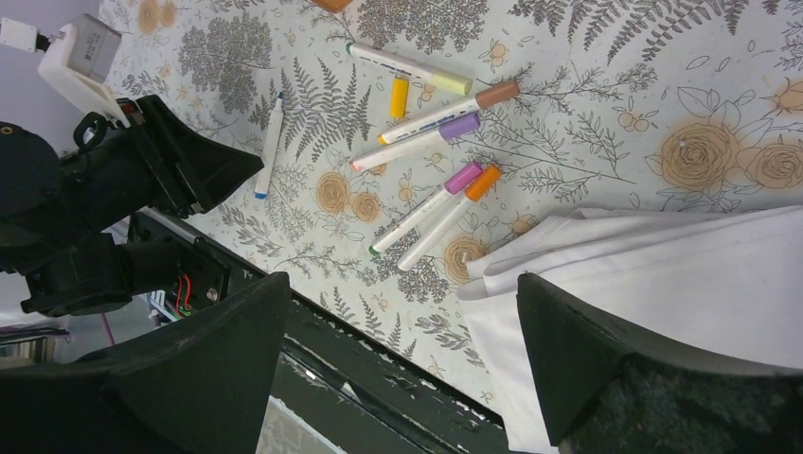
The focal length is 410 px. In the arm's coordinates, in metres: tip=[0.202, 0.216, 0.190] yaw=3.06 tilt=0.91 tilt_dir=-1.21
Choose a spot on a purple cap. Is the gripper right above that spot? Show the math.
Purple cap: pixel (464, 177)
Where the gripper would land: (519, 238)
Error right in the image ≈ -0.046 m
Error up in the image ≈ 0.044 m
Image right, in the arm's axes = (cos(yaw), sin(yaw)) = (cos(3.06), sin(3.06)) = (-0.997, 0.082)
Image up, in the arm's axes = (-sin(yaw), cos(yaw)) = (-0.082, -0.997)
Move = error right · image right + error up · image up = -0.046 · (-0.997, 0.082) + 0.044 · (-0.082, -0.997) = (0.042, -0.048) m
Goal = tip + move = (0.202, 0.216) + (0.042, -0.048) = (0.244, 0.168) m
Distance to move = √(0.042² + (-0.048)²) = 0.064 m
Lined up (within 0.02 m)? 0.064 ≥ 0.02, so no
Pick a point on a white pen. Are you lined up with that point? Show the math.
White pen: pixel (276, 115)
Where the gripper would land: (519, 238)
Error right in the image ≈ -0.246 m
Error up in the image ≈ 0.111 m
Image right, in the arm's axes = (cos(yaw), sin(yaw)) = (cos(3.06), sin(3.06)) = (-0.997, 0.082)
Image up, in the arm's axes = (-sin(yaw), cos(yaw)) = (-0.082, -0.997)
Move = error right · image right + error up · image up = -0.246 · (-0.997, 0.082) + 0.111 · (-0.082, -0.997) = (0.236, -0.131) m
Goal = tip + move = (0.202, 0.216) + (0.236, -0.131) = (0.438, 0.085) m
Distance to move = √(0.236² + (-0.131)²) = 0.270 m
Lined up (within 0.02 m)? 0.270 ≥ 0.02, so no
